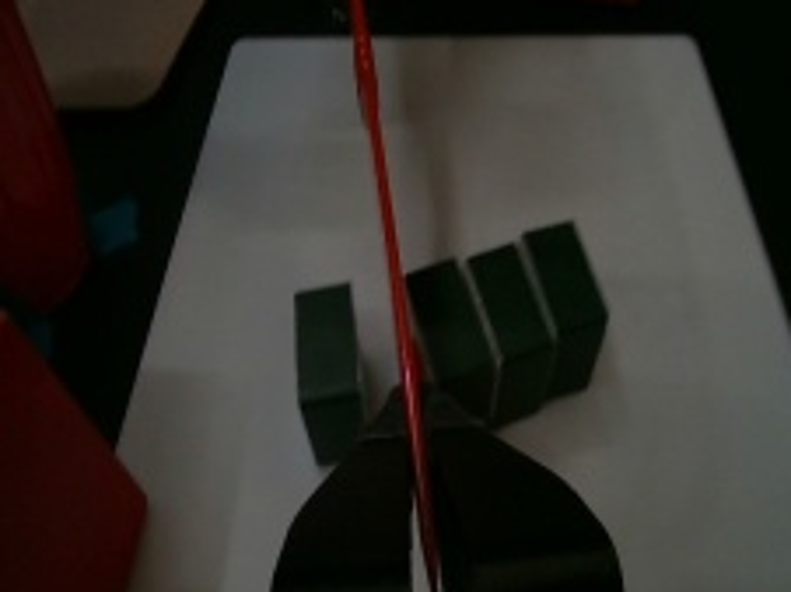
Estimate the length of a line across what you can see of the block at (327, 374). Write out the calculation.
Real size ≈ 1.8 cm
Endpoints: (297, 376), (357, 373)
Size in pixels = √((357 - 297)² + (376 - 373)²) = 60 px
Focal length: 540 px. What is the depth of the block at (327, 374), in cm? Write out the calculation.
Distance = focal length · real size / size in pixels = 540 · 1.8 / 60 = 16.2 cm
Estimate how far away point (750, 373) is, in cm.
19.6
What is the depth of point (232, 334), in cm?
21.5
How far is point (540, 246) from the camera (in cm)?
18.3
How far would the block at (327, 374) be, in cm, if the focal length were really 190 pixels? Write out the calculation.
Distance = focal length · real size / size in pixels = 190 · 1.8 / 60 = 5.7 cm
